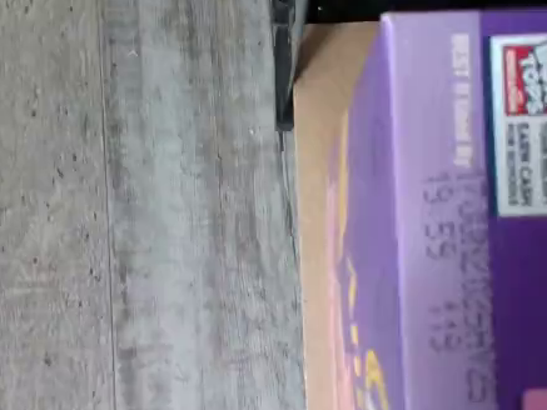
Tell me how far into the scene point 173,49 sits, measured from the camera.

About 14.9 inches from the camera.

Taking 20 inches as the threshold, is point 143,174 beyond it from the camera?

No.

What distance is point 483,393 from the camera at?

I'd say 4.2 inches.

